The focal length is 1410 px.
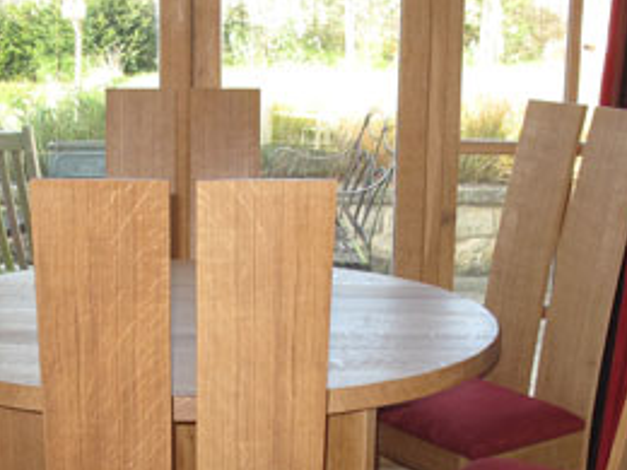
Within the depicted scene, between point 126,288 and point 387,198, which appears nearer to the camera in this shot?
point 126,288

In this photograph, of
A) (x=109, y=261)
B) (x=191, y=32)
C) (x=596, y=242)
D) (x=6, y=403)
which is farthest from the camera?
(x=191, y=32)

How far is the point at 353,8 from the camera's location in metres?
4.12

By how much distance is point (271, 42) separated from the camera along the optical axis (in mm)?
4103

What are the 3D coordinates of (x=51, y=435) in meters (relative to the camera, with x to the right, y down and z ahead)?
(-0.36, 0.28, 1.92)

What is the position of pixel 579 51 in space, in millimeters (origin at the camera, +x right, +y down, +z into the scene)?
(759, -520, 4166)

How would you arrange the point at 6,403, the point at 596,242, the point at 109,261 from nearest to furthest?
the point at 109,261
the point at 6,403
the point at 596,242

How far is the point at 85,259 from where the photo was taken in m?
1.84

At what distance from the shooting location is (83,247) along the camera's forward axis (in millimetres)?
1835

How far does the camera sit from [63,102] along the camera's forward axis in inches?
161

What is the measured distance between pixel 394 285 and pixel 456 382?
74 cm

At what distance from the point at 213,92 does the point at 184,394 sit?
1.68 meters

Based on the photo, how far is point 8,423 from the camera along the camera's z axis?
8.16 feet

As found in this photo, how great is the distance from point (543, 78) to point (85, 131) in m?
1.34

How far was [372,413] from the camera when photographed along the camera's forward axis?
2.58 meters

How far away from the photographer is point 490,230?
4216mm

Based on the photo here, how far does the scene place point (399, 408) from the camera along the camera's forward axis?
3.23m

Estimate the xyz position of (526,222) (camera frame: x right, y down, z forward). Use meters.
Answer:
(0.51, -0.03, 3.47)

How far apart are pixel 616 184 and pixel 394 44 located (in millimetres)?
1129

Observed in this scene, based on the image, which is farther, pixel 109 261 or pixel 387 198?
pixel 387 198

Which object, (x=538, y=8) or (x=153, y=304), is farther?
(x=538, y=8)

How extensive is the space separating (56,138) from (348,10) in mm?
919

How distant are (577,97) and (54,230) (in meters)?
2.65
